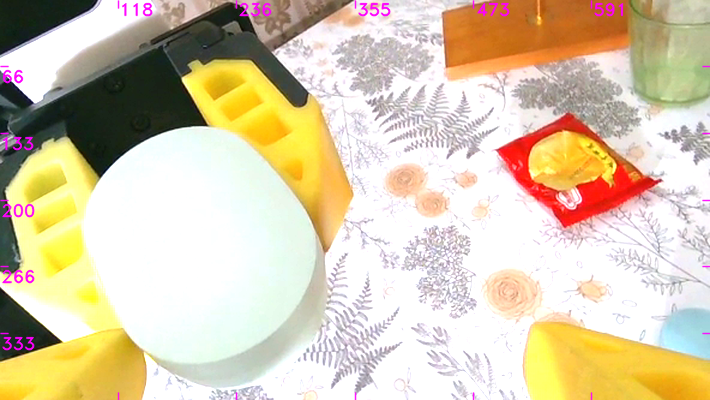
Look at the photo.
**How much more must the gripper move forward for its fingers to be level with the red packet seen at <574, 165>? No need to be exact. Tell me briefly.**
Looks like 27 cm.

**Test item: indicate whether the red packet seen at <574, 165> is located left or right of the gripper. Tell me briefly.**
right

